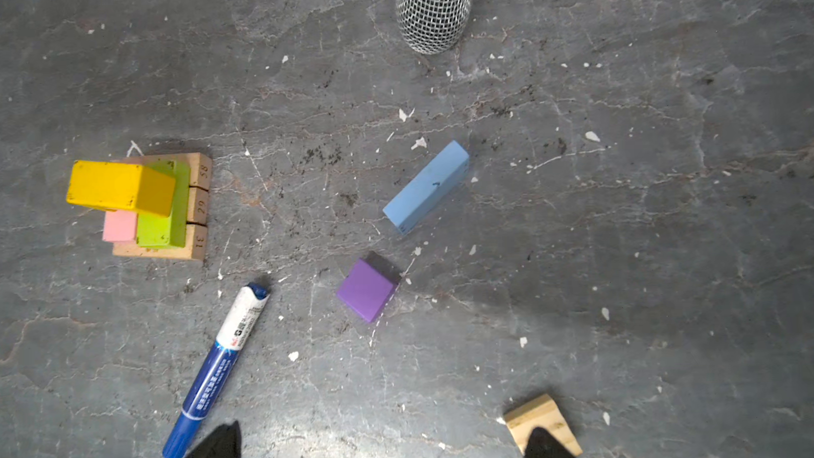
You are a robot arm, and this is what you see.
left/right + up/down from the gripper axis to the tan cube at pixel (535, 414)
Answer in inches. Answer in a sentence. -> The in-plane displacement from the gripper axis to the tan cube at pixel (535, 414) amounts to 3.5 in to the right and 3.0 in down.
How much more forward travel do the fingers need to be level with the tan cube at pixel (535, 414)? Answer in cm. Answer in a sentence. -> Only counting the approach direction, the tan cube at pixel (535, 414) is forward of the fingertip plane by 6.8 cm.
